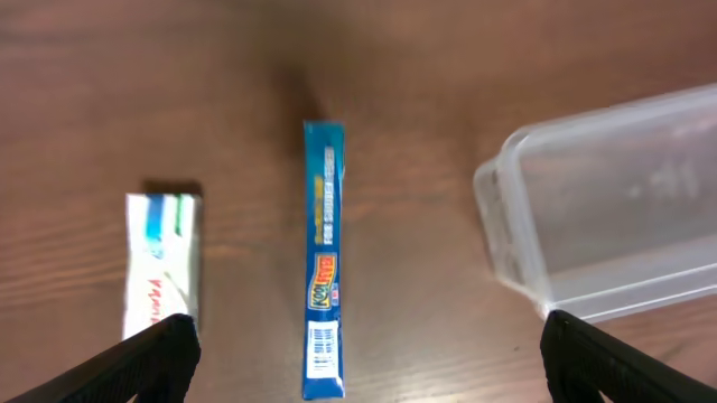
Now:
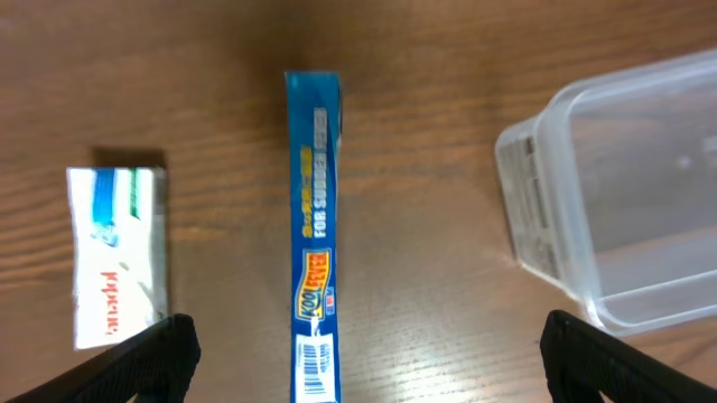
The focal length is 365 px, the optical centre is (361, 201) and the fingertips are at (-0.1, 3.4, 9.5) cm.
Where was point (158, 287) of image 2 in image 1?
[192, 294]
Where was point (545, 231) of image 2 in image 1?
[510, 245]
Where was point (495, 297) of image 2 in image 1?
[479, 306]
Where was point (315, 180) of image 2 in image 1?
[325, 201]
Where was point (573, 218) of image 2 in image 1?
[525, 234]
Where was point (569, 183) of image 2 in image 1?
[520, 206]
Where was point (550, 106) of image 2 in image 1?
[504, 147]
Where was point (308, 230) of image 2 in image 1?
[319, 238]
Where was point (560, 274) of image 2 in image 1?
[523, 280]
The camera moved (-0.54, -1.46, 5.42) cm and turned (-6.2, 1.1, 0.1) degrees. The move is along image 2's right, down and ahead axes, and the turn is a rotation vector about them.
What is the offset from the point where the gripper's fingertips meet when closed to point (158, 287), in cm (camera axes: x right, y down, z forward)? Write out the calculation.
In image 1: (192, 294)
Lens distortion: small
Corrected for the turn = (192, 294) rotated by (6.2, -1.1, -0.1) degrees = (187, 254)
Shift in y = 254 - 287 = -33 px
Pixels from centre = 254 - 201 = 53 px
Depth = (focal length * move down - pixels from centre * move ahead) / shift = (365 * (-1.46) - 53 * 5.42) / (-33) = (-532.9 - 287.26) / (-33) = -820.16 / (-33) = 24.9 cm
Right of the camera = (x - centre x) * depth / focal length = (158 - 361) * 24.9 / 365 = -13.8 cm
Down from the camera = (y - centre y) * depth / focal length = (287 - 201) * 24.9 / 365 = 5.9 cm
From the fingertips = (right, down, depth) - fingertips = (-13.8, 5.9, 24.9) - (-0.1, 3.4, 9.5) = (-13.7, 2.5, 15.4) cm
Would closing now pinch that exact spot? no
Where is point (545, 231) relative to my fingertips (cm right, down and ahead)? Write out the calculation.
In image 1: (510, 245)
Lens distortion: small
Corrected for the turn = (510, 245) rotated by (6.2, -1.1, -0.1) degrees = (501, 205)
Shift in x = 501 - 545 = -44 px
Pixels from centre = 501 - 361 = 140 px
Depth = (focal length * move right - pixels from centre * move ahead) / shift = (365 * (-0.54) - 140 * 5.42) / (-44) = (-197.1 - 758.8) / (-44) = -955.9 / (-44) = 21.7 cm
Right of the camera = (x - centre x) * depth / focal length = (545 - 361) * 21.7 / 365 = 10.9 cm
Down from the camera = (y - centre y) * depth / focal length = (231 - 201) * 21.7 / 365 = 1.8 cm
From the fingertips = (right, down, depth) - fingertips = (10.9, 1.8, 21.7) - (-0.1, 3.4, 9.5) = (11.0, -1.6, 12.2) cm
Would closing now pinch that exact spot? no
